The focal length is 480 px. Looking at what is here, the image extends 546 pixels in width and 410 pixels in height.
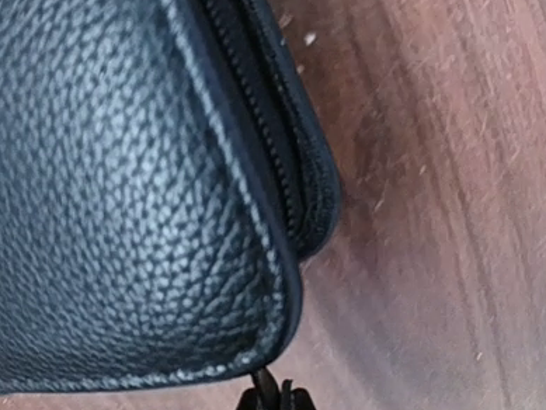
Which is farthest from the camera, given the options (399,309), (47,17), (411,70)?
(399,309)

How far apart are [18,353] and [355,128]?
0.086 m

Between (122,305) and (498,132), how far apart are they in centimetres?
8.9

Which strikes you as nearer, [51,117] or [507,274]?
[51,117]

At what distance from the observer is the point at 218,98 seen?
0.204 ft

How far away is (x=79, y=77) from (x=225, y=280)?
0.117 ft

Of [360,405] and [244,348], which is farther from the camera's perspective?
[360,405]

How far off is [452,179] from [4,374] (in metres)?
0.110

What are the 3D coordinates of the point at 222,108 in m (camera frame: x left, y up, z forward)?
(0.007, 0.013, 0.062)

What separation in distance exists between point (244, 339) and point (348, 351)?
0.207ft

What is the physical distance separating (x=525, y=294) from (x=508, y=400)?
40 mm

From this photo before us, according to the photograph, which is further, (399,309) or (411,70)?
(399,309)

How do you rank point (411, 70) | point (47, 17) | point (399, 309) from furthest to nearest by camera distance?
point (399, 309) > point (411, 70) > point (47, 17)

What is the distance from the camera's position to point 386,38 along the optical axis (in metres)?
0.098

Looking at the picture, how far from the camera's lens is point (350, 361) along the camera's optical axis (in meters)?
0.126

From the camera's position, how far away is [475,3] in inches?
3.68

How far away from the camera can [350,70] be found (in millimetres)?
100

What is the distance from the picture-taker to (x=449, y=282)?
117 millimetres

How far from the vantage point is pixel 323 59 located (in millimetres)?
100

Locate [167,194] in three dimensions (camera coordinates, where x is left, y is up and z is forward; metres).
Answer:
(0.015, 0.001, 0.065)

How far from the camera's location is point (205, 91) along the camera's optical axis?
6.1 cm

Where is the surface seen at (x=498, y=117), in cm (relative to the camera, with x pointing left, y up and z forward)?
(-5.3, 2.0, 10.2)

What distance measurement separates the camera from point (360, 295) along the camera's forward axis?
11.9 centimetres
